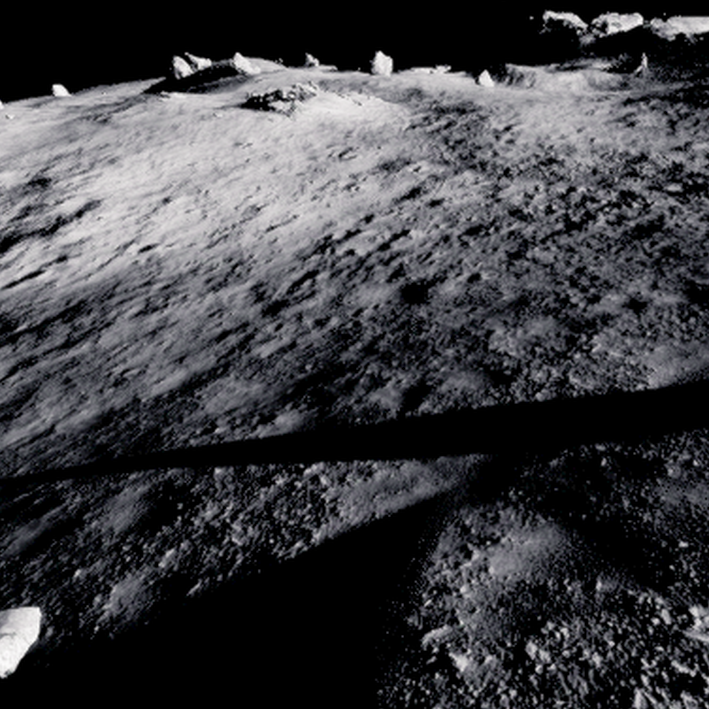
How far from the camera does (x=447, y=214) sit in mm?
19824

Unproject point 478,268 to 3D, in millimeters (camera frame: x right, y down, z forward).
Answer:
(2780, -1863, 13637)

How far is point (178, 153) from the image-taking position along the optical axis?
32.0 meters

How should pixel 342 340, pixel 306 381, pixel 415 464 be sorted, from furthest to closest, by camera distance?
pixel 342 340
pixel 306 381
pixel 415 464

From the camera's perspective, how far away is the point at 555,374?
7091 mm

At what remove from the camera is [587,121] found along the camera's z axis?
33965mm

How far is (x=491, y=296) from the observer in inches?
442

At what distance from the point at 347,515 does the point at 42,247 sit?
19.9 meters

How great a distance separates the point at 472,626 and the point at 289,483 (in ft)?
10.3

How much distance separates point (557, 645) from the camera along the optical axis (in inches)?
101

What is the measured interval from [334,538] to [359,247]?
44.2ft

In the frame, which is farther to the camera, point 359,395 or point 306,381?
point 306,381

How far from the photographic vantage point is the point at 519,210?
19.0 meters

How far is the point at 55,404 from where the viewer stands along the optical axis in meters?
10.5

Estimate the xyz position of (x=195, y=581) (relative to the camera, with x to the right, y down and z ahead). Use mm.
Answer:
(-1175, 1686, 4387)

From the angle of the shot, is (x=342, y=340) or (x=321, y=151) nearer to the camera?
(x=342, y=340)

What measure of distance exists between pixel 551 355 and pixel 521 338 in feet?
2.99

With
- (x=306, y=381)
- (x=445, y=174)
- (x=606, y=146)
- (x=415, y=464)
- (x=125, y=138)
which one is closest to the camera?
(x=415, y=464)

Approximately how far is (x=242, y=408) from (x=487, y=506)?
4.64 m

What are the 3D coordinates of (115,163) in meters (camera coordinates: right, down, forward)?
(-11.05, -8.74, 30.97)

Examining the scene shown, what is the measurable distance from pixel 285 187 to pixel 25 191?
10977 millimetres

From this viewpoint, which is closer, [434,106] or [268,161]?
[268,161]

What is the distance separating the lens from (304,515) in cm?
506
